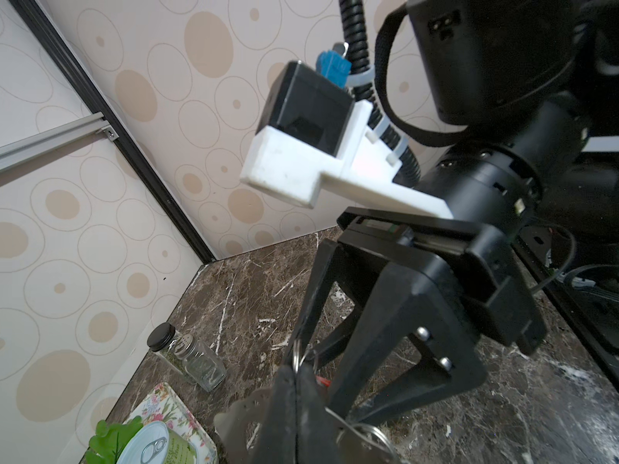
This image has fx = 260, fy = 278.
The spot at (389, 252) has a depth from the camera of 120 millimetres.
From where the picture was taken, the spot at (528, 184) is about 138 millimetres away.
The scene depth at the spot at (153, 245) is 670 millimetres.
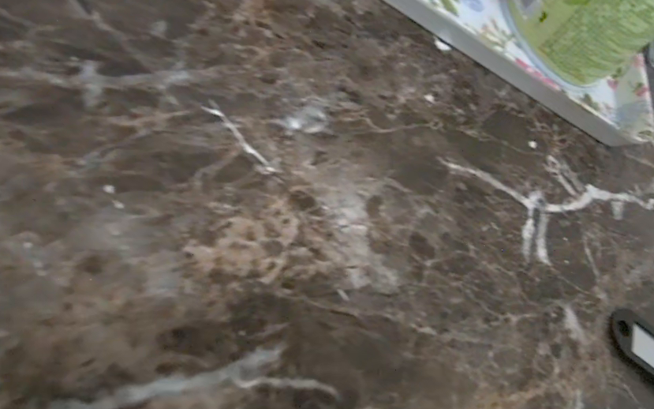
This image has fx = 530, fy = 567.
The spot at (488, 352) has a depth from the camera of 167 millimetres.
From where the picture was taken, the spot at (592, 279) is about 202 millimetres away.
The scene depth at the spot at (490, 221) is 191 millimetres.
